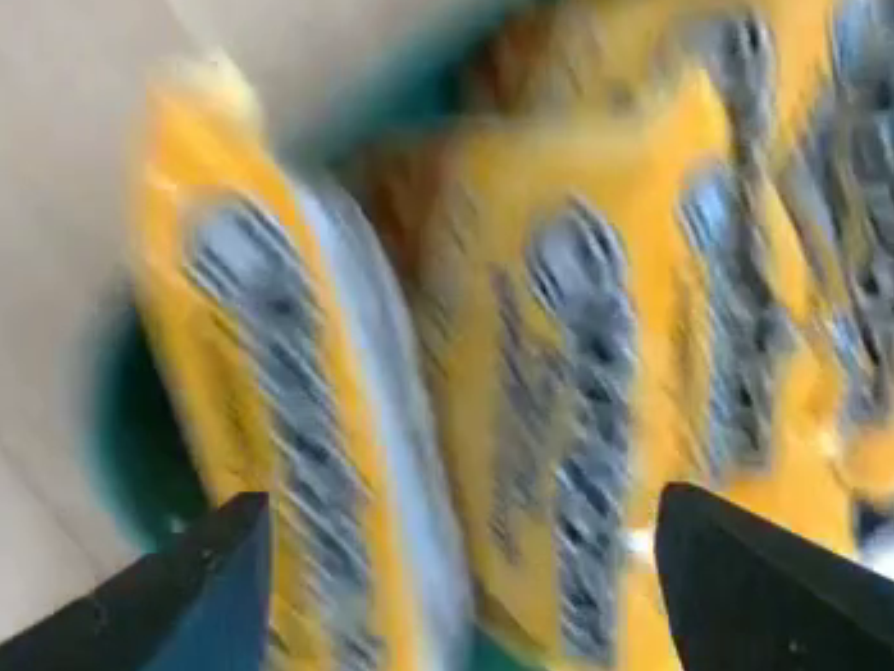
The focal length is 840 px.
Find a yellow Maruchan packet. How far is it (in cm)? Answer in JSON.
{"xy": [562, 285], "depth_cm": 14.9}
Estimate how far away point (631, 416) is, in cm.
15.3
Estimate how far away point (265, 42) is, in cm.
21.0
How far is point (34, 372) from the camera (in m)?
0.210
